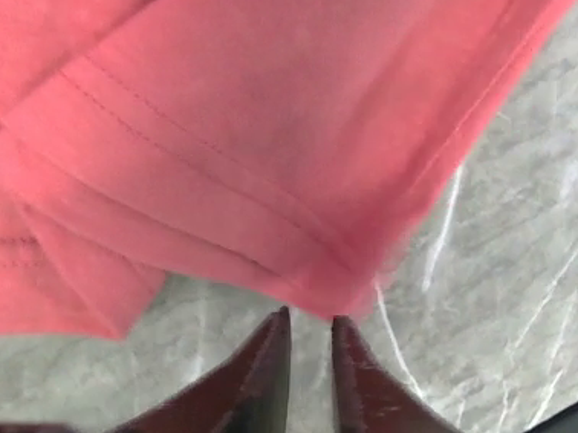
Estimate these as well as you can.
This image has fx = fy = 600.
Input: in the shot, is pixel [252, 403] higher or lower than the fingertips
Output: In the shot, pixel [252, 403] appears lower than the fingertips.
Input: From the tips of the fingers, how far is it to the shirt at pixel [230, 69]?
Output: About 0.064 m from the shirt at pixel [230, 69].
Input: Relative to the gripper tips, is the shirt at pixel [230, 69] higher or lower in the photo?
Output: The shirt at pixel [230, 69] is higher in the photo.
